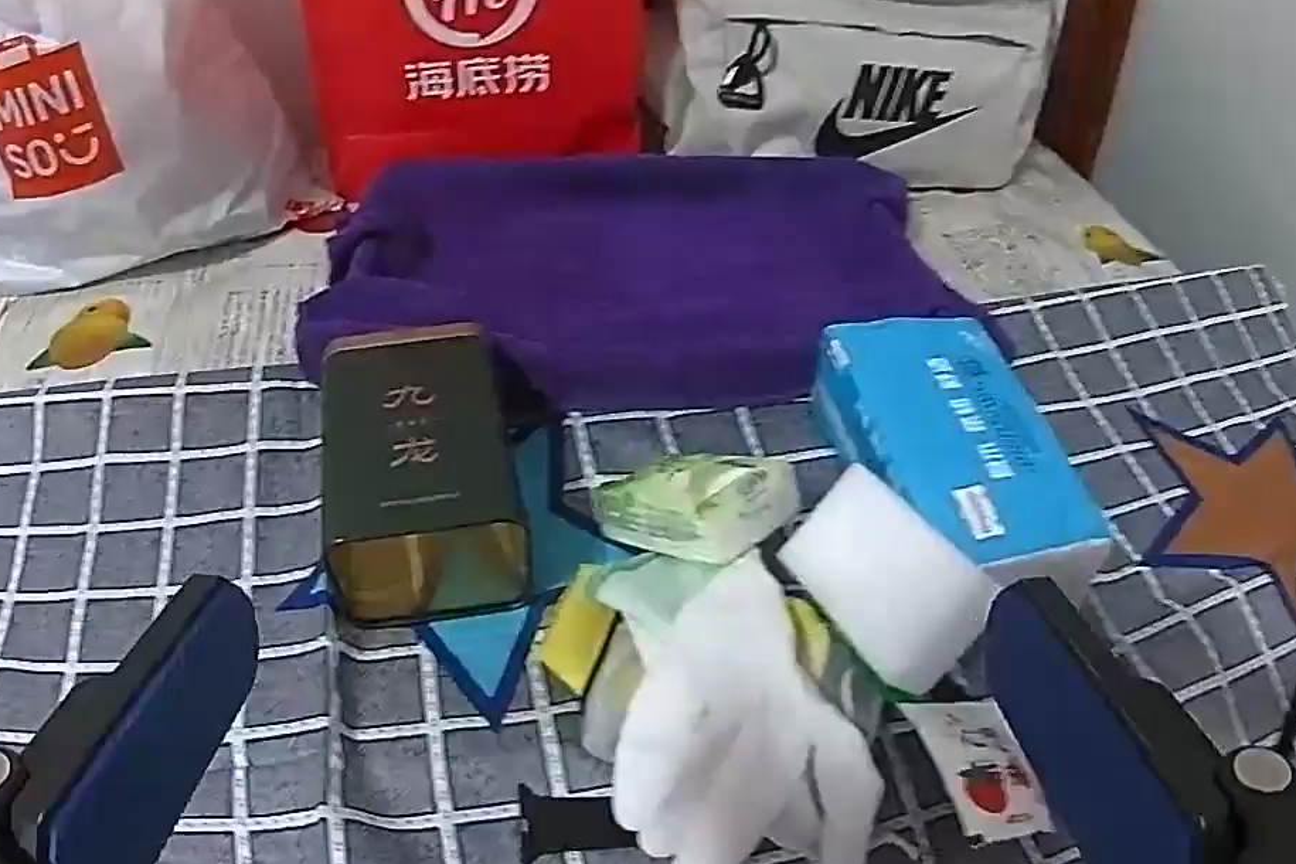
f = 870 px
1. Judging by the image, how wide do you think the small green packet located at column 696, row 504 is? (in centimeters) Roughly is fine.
4 cm
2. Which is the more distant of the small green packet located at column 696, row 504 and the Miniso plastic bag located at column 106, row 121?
the Miniso plastic bag
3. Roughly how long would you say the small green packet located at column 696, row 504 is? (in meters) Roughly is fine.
0.09 m
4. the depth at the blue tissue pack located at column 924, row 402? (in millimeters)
377 mm
